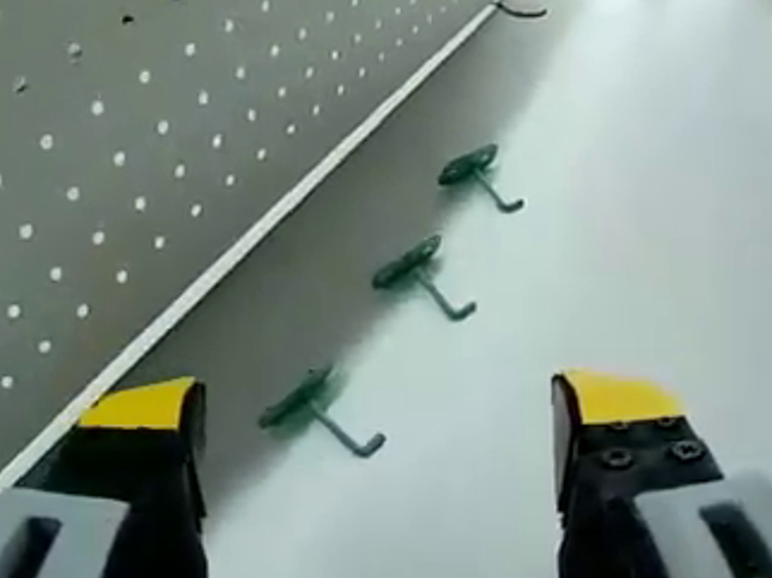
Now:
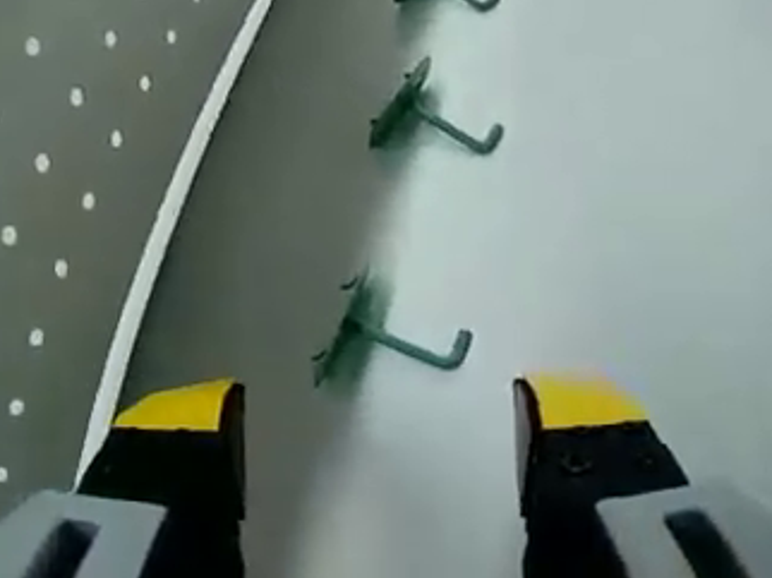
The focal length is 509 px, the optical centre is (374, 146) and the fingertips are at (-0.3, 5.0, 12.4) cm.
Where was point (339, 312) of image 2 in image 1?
[298, 384]
